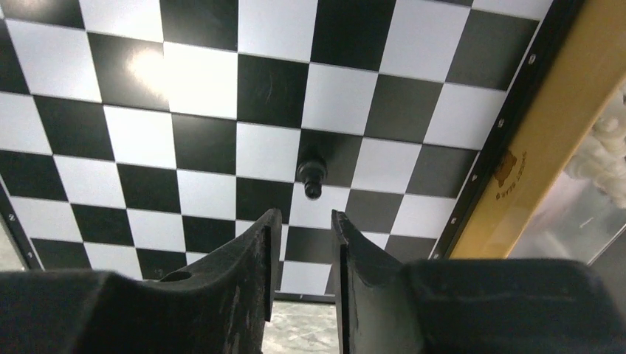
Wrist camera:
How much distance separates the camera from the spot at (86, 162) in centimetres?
The depth of the spot at (86, 162) is 17 cm.

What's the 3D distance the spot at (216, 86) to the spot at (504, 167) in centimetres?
The segment joining the spot at (216, 86) and the spot at (504, 167) has a length of 15 cm.

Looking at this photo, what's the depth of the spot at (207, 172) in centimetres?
The spot at (207, 172) appears at a camera distance of 17 cm.

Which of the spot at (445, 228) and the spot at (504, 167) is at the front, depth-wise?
The spot at (445, 228) and the spot at (504, 167) differ in depth, and the closer of them is the spot at (504, 167).

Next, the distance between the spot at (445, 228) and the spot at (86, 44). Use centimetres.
Straight-line distance, the spot at (445, 228) to the spot at (86, 44): 21 cm.

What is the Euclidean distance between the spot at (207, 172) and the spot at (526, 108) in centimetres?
The distance separating the spot at (207, 172) and the spot at (526, 108) is roughly 17 cm.

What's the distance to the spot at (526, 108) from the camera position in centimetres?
The depth at the spot at (526, 108) is 16 cm.

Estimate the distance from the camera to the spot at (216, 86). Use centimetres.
Seen from the camera, the spot at (216, 86) lies at a depth of 15 cm.

